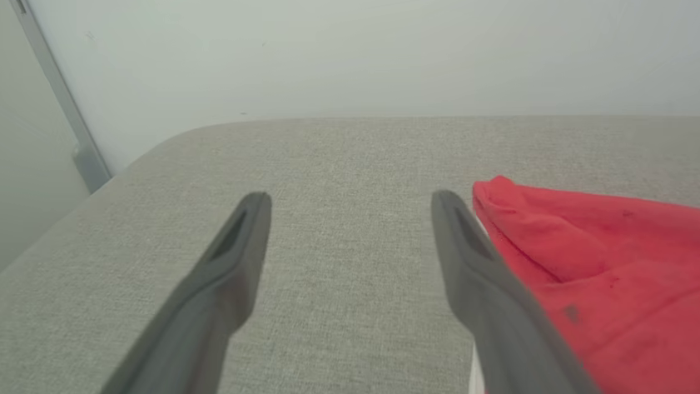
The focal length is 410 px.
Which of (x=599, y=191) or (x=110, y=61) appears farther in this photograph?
(x=110, y=61)

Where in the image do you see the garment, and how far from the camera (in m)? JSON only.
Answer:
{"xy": [667, 304], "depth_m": 0.162}

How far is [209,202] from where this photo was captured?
0.35 m

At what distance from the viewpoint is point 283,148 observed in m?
0.42

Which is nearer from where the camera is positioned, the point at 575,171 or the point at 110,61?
the point at 575,171

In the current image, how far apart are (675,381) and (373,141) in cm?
30.7

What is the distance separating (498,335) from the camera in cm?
6.9

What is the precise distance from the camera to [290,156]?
0.40m

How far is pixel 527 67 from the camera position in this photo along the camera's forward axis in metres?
0.55

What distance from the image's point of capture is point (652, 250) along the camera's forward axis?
21.6 cm

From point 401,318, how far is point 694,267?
146mm

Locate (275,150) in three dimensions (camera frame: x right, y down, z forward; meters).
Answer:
(-0.076, -0.048, 0.416)

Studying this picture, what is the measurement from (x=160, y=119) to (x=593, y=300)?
2.492ft

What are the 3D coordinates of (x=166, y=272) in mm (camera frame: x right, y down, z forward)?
(-125, 51, 284)

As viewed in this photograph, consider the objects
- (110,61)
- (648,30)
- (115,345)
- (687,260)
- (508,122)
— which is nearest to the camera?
(687,260)

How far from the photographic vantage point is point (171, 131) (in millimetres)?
759

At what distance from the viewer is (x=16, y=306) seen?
0.29 metres

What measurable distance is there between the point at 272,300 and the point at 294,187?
0.397 feet
